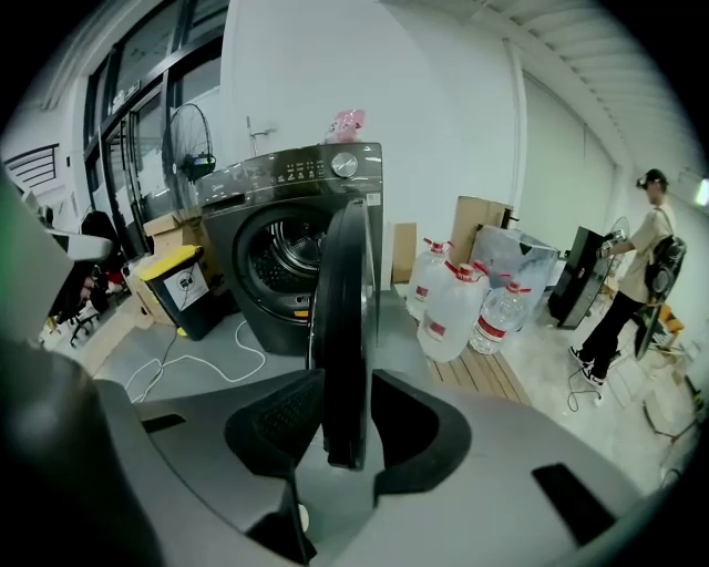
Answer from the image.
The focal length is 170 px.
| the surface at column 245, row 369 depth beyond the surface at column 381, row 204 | 292 mm. |
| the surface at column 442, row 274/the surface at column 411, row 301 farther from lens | The surface at column 411, row 301. |
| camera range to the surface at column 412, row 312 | 1112 mm. |
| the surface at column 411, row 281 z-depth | 1114 mm. |
